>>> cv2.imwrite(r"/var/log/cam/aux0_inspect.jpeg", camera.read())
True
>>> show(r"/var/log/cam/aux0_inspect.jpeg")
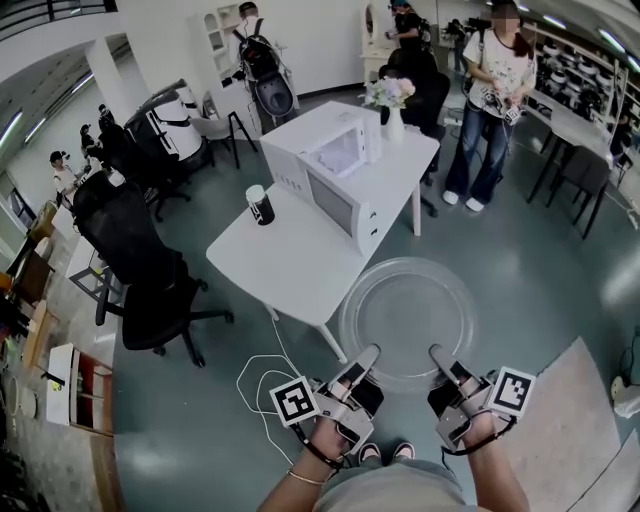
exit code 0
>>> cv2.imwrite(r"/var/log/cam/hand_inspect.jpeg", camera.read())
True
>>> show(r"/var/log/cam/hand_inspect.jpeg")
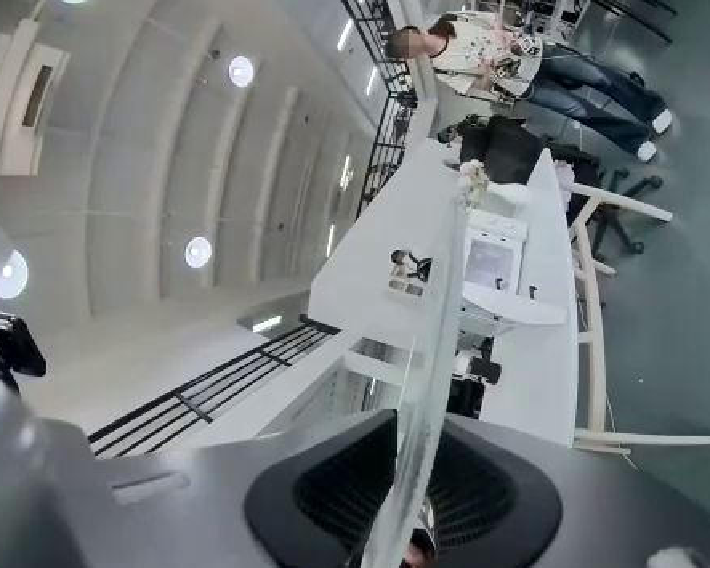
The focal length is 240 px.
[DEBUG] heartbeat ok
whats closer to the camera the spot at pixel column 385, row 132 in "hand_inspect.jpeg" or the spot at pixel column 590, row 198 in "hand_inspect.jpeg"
The spot at pixel column 590, row 198 in "hand_inspect.jpeg".
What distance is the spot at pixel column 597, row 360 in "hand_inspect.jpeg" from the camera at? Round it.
0.5 m.
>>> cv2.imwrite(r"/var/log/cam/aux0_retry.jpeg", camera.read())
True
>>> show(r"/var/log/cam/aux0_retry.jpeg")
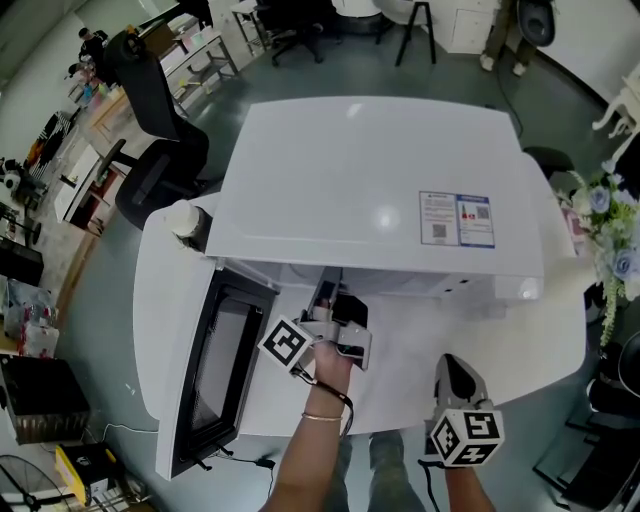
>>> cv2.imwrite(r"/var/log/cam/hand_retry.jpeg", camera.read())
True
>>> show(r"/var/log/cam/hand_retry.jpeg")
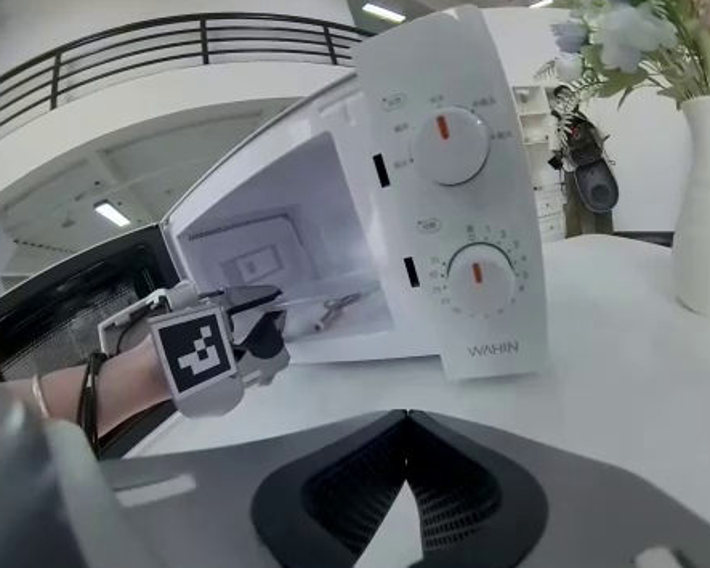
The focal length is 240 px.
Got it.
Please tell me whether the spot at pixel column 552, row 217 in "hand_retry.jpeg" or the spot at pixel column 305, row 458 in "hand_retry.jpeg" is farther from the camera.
The spot at pixel column 552, row 217 in "hand_retry.jpeg".
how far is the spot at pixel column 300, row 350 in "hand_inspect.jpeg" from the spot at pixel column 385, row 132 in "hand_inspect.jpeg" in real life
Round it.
5.7 m.
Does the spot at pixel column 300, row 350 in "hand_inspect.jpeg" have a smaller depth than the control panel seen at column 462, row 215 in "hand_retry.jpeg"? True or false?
False.
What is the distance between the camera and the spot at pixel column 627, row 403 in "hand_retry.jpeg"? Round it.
0.1 m.
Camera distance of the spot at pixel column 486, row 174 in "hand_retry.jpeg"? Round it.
0.1 m.
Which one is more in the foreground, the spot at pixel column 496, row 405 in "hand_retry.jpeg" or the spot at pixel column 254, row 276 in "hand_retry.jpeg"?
The spot at pixel column 496, row 405 in "hand_retry.jpeg".
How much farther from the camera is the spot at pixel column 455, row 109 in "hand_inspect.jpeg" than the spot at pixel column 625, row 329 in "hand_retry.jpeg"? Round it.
4.6 m.
